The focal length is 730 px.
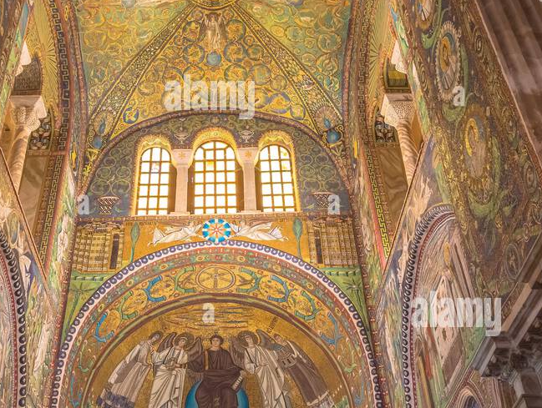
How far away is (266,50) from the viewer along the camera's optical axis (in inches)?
577

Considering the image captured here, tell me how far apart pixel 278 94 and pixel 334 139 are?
59.2 inches

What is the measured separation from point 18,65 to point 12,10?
8.84ft

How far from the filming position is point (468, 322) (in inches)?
353

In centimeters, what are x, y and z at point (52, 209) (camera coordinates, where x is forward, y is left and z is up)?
(1289, 394, -11)

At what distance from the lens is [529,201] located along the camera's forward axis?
5.97m

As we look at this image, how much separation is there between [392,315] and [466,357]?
3005 mm

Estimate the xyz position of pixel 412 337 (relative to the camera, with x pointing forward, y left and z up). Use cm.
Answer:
(1179, -218, -205)

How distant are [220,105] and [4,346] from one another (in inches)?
275

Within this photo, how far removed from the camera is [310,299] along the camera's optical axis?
46.7 feet

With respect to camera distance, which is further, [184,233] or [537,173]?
[184,233]

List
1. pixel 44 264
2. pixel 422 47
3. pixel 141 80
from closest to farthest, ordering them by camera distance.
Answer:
pixel 422 47 < pixel 44 264 < pixel 141 80

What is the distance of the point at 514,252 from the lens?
244 inches

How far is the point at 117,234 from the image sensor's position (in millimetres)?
14149

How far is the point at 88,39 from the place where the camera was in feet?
46.1

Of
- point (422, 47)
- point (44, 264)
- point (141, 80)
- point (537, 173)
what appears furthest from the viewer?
point (141, 80)

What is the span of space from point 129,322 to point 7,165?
4.27 meters

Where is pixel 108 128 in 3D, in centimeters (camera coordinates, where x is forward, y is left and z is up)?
(1502, 343, 160)

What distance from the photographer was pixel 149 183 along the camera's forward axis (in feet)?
49.7

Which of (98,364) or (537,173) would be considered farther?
(98,364)

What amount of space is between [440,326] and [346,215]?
175 inches

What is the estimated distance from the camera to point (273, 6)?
1387 cm
